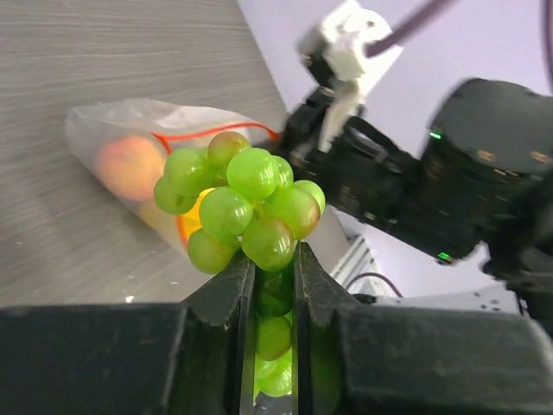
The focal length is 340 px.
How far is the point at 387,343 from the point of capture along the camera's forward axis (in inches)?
1.28

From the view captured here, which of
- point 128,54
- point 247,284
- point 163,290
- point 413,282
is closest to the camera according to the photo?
point 247,284

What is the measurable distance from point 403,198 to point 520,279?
89 mm

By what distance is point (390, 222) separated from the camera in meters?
0.230

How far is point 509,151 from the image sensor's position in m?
0.151

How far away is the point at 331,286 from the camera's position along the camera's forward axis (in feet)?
0.306

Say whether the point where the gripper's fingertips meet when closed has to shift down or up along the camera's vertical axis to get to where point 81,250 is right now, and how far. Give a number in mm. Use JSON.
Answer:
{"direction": "down", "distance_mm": 30}

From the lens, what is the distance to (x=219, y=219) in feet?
0.390

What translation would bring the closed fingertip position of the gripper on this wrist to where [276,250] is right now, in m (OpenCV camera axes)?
(0.002, -0.003, -0.034)

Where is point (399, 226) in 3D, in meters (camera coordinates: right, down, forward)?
(0.081, 0.012, 0.225)

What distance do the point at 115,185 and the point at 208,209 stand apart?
1.053ft

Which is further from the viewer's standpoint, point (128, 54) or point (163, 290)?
point (128, 54)

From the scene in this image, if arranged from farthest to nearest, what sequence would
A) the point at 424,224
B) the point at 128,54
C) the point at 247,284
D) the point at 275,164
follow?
the point at 128,54 → the point at 424,224 → the point at 275,164 → the point at 247,284

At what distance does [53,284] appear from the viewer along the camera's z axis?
0.356 m

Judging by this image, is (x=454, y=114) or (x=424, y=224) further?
(x=424, y=224)

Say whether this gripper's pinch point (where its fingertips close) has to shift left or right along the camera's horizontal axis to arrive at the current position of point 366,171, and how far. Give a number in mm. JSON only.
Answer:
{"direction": "right", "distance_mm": 62}

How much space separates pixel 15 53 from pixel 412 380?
1.686 ft

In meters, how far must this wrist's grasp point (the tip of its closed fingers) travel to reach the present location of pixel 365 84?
0.103

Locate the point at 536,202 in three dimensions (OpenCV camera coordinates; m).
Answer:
(0.140, -0.003, 0.181)

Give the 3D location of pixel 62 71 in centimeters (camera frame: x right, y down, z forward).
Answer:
(-27.0, -17.3, 42.2)

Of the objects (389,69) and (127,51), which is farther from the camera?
(389,69)

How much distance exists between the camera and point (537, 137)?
15.3cm

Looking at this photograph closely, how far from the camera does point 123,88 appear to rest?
47.8cm

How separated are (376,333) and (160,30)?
64.1 centimetres

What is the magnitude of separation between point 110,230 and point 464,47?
662 millimetres

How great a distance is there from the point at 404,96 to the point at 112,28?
543mm

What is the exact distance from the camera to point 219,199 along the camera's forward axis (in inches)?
4.74
